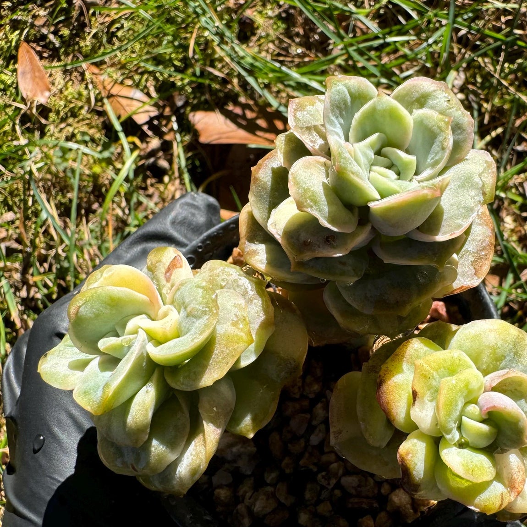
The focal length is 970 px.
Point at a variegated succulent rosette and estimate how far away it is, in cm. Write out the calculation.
Position in the image: (174, 362)
Opposite edges: (75, 398), (299, 317)
Apparent size = √((299 − 75)² + (398 − 317)²) = 238 px
Actual size ≈ 5.1 cm
Distance from the camera = focal length × actual size ÷ apparent size = 970 × 5.1 ÷ 238 = 20.8 cm
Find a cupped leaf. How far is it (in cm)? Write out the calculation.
Position in the image: (269, 370)
Opposite edges: (241, 434), (295, 308)
Apparent size = √((295 − 241)² + (434 − 308)²) = 137 px
Actual size ≈ 3.1 cm
Distance from the camera = focal length × actual size ÷ apparent size = 970 × 3.1 ÷ 137 = 21.9 cm
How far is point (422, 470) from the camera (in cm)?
20.0
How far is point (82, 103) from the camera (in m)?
0.37
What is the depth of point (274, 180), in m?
0.21
